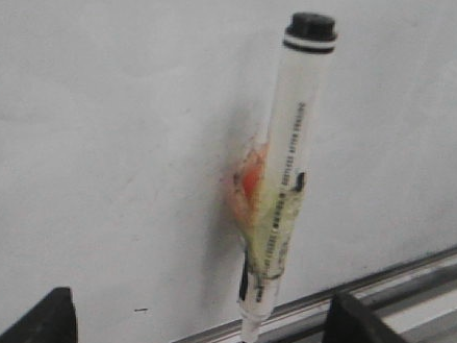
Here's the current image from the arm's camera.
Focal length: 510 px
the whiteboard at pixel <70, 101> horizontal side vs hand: left
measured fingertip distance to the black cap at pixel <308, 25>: 88 millimeters
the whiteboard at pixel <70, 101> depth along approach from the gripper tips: 50 millimeters
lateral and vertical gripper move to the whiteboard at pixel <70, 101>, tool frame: left by 37 millimeters, up by 41 millimeters
